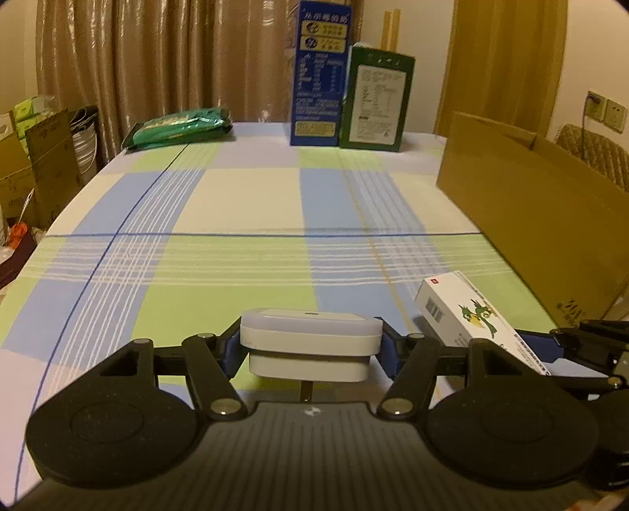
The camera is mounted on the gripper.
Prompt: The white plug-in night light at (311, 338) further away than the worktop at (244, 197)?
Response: no

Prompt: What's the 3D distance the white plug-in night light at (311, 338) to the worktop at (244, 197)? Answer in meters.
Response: ~0.271 meters

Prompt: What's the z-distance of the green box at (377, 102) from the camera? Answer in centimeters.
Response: ~46.6 centimeters

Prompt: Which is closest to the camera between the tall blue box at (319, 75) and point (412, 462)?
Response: point (412, 462)

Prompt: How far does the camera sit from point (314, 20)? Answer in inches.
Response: ~14.4 inches

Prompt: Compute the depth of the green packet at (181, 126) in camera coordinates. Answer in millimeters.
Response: ~471 millimeters

